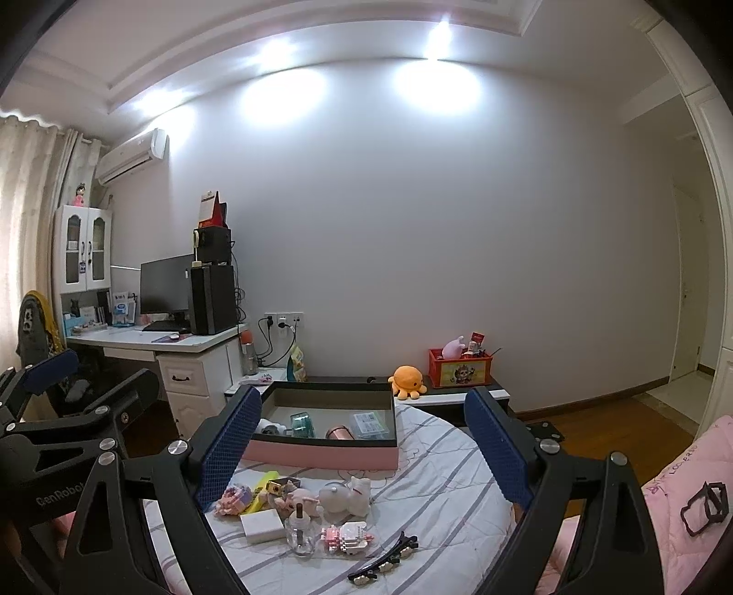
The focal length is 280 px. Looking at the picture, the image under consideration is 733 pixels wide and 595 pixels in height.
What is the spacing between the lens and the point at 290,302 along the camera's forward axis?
1609mm

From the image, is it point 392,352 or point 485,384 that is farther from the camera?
point 392,352

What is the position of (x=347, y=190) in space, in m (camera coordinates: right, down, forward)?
(-0.074, -0.701, 1.504)

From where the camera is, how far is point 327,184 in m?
1.506

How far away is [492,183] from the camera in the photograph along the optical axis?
1441 mm

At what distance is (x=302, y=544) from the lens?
23.9 centimetres

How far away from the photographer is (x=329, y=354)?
5.360ft

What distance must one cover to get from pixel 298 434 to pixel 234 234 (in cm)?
149.9

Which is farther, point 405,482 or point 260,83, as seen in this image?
point 260,83

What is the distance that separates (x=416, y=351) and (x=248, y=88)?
2184 millimetres

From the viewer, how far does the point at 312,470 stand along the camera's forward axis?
394 mm

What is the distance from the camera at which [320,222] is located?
1537mm

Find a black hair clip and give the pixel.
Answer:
(385, 561)

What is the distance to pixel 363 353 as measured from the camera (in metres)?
1.619

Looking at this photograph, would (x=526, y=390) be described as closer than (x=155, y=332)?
No

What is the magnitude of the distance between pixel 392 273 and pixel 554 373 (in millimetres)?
1304

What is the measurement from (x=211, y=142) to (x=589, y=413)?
11.065 feet

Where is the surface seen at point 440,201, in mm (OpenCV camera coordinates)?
(456, -639, 1479)
